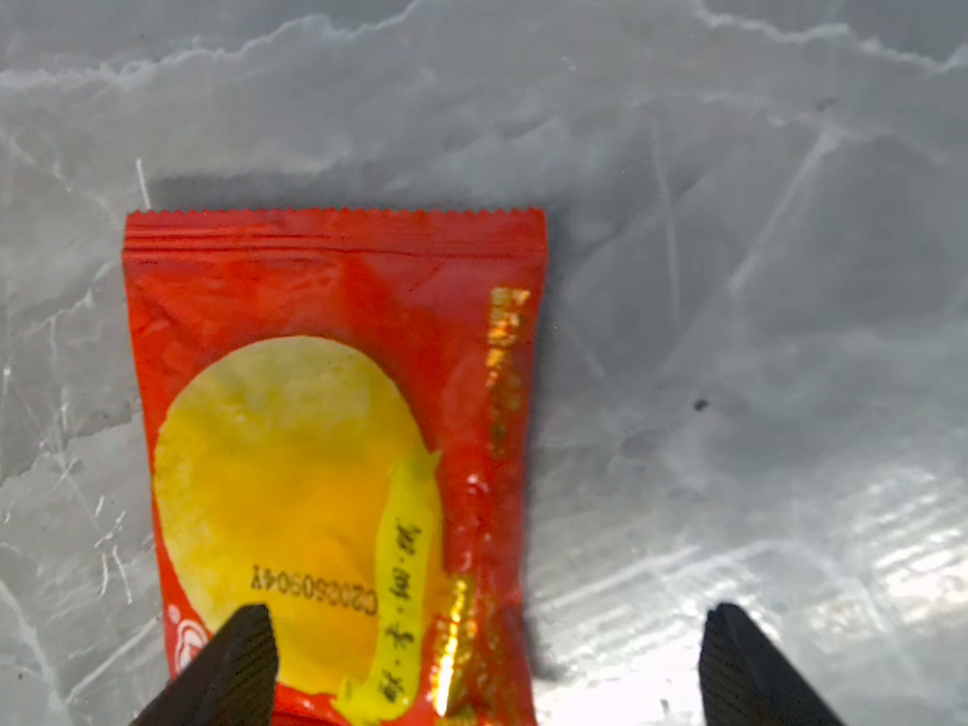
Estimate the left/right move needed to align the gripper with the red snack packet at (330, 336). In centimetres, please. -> left by 3
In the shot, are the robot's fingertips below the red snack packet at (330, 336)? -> yes
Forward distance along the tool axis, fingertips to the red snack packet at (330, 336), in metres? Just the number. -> 0.04
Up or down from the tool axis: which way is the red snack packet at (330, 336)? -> up
